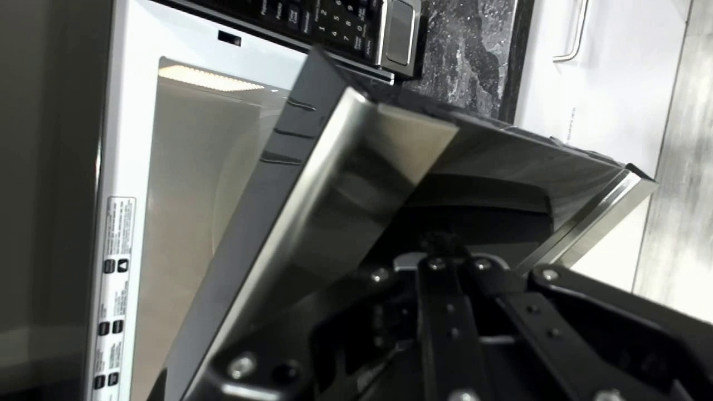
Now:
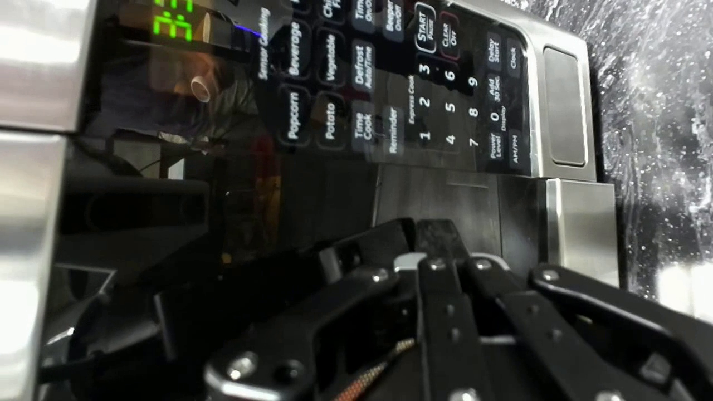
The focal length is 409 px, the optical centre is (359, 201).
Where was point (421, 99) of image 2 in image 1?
[322, 10]
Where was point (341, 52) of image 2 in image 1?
out of view
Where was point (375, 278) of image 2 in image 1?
on the gripper
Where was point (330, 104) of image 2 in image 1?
[280, 3]
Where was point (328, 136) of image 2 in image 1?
[278, 17]
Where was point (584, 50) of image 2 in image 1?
[418, 4]
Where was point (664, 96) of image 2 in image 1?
[451, 37]
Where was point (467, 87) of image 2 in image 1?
[346, 9]
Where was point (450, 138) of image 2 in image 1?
[334, 33]
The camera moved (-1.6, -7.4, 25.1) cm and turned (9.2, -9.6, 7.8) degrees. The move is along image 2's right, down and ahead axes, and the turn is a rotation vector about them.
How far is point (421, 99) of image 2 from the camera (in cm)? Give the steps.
In image 1: (322, 10)
Lens distortion: small
Corrected for the turn = (322, 10) rotated by (-9.2, 9.6, -7.8) degrees = (371, 87)
Shift in x = 371 - 421 = -50 px
Pixels from centre = 371 - 359 = 12 px
Depth = (focal length × move right - pixels from centre × move ahead) / shift = (409 × (-1.6) - 12 × 25.1) / (-50) = (-654.4 - 301.2) / (-50) = -955.6 / (-50) = 19.1 cm
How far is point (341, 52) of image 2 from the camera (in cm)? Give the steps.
In image 1: out of view, so can't triangulate
Depth ≈ 16.5 cm
